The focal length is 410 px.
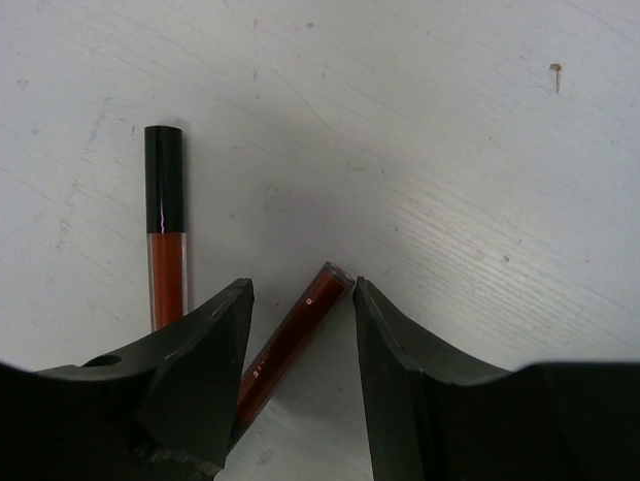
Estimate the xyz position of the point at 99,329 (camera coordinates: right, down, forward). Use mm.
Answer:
(-88, 35, 159)

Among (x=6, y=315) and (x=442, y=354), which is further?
(x=6, y=315)

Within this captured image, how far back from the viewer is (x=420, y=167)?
0.144 metres

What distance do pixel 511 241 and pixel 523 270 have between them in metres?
0.011

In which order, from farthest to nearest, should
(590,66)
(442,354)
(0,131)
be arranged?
(0,131) > (590,66) > (442,354)

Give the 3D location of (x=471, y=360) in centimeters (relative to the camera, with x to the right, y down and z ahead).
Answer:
(3.0, 2.4, 7.9)

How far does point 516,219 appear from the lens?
14.2 cm

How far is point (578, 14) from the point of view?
13.7cm

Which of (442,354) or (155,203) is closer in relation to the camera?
(442,354)

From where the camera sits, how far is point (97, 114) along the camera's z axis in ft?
0.508

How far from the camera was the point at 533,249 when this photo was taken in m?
0.142

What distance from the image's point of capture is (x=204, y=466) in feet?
0.304

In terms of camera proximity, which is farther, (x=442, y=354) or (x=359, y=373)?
(x=359, y=373)

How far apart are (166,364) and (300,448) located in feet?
0.330

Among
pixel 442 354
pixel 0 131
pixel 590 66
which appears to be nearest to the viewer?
pixel 442 354

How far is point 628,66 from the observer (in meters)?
0.136

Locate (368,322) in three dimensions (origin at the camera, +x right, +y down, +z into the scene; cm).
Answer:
(1.4, 2.4, 11.7)

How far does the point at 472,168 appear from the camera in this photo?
0.468 feet

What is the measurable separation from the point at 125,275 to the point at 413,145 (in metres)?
0.120

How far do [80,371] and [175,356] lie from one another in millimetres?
17

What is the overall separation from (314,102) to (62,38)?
102 millimetres

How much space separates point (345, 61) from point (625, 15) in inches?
3.71

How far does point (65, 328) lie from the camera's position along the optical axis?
160 millimetres
